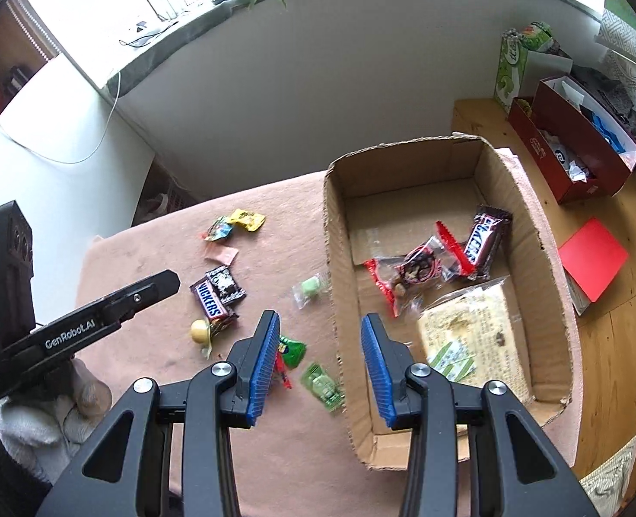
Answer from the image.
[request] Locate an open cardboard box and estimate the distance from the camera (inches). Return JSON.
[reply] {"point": [541, 254], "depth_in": 6.3}
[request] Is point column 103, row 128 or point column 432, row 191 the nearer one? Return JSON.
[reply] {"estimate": "point column 432, row 191"}
